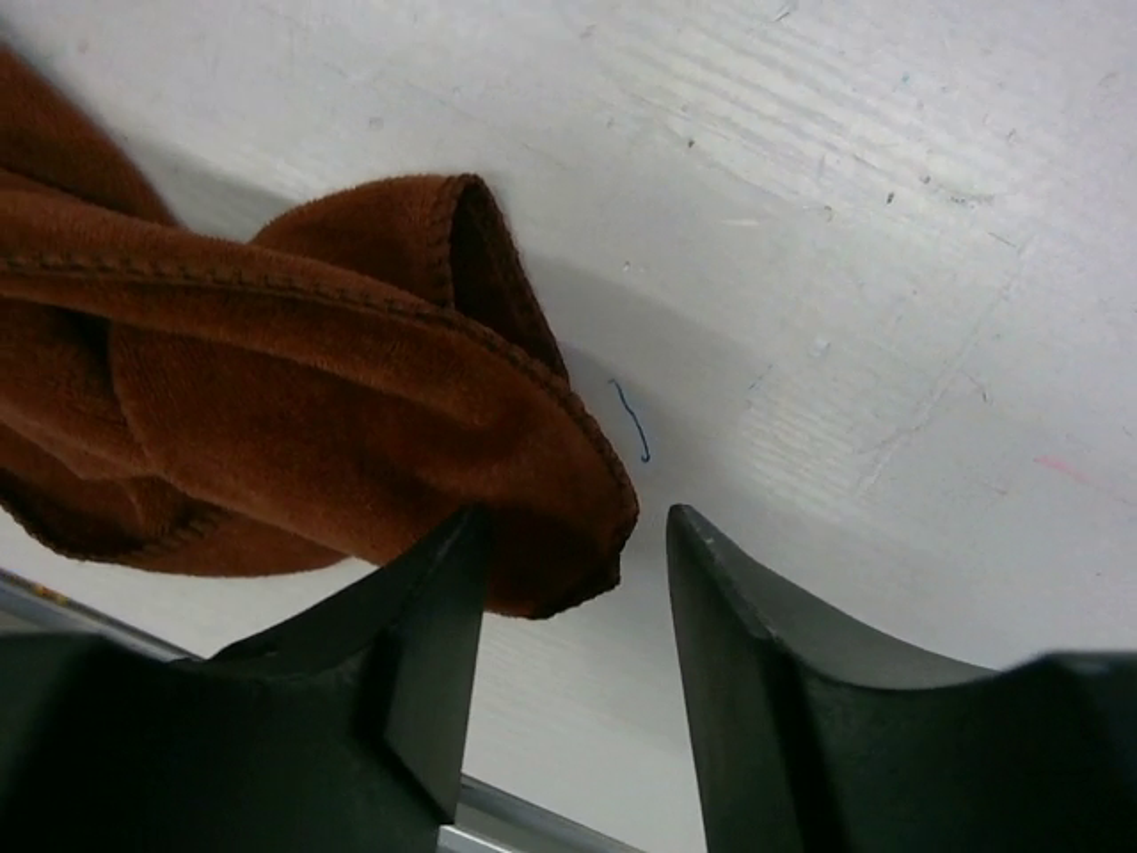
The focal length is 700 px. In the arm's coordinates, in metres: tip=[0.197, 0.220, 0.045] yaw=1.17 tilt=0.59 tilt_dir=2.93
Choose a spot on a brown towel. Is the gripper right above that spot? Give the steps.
Brown towel: at (278, 404)
Spot straight below the gripper: (578, 515)
Gap right in the picture ≈ -0.067 m
Gap up in the picture ≈ 0.023 m
Picture right, in the arm's axes = (cos(yaw), sin(yaw)) = (cos(1.17), sin(1.17)) = (0.390, 0.921)
Picture up, in the arm's axes = (-sin(yaw), cos(yaw)) = (-0.921, 0.390)
Move = gap right × picture right + gap up × picture up = -0.067 × (0.390, 0.921) + 0.023 × (-0.921, 0.390) = (-0.047, -0.053) m
Target = tip + move = (0.197, 0.220) + (-0.047, -0.053) = (0.150, 0.167) m
Length of the move = √((-0.047)² + (-0.053)²) = 0.071 m
Lined up (within 0.02 m)? 0.071 ≥ 0.02, so no
